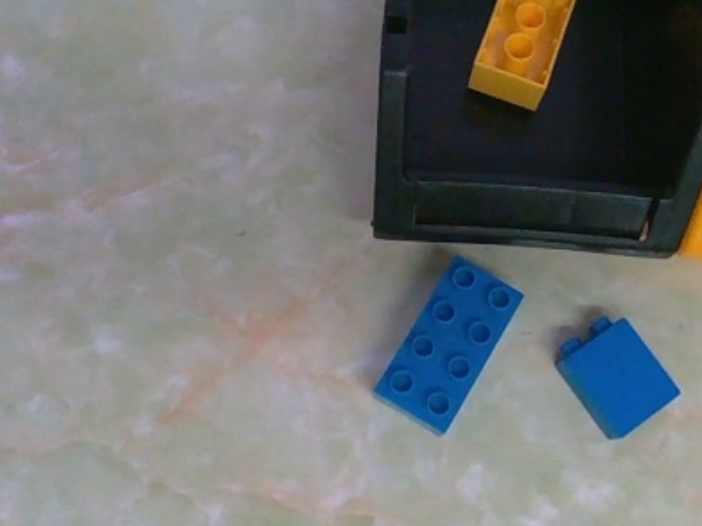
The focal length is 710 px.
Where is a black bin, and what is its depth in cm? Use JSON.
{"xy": [598, 169], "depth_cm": 30.9}
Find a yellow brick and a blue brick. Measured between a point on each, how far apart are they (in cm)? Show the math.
Yellow brick: at (514, 61), depth ~ 29.4 cm
Blue brick: at (431, 376), depth ~ 27.1 cm
Gap across the image ~ 13.5 cm
Depth gap = 29.4 - 27.1 = 2.3 cm
Straight-line distance = sqrt(gap across the image**2 + depth gap**2) = sqrt(13.5**2 + 2.3**2) = 13.7 cm
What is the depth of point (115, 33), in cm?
31.2
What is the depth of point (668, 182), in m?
0.264
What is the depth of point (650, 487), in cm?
28.8
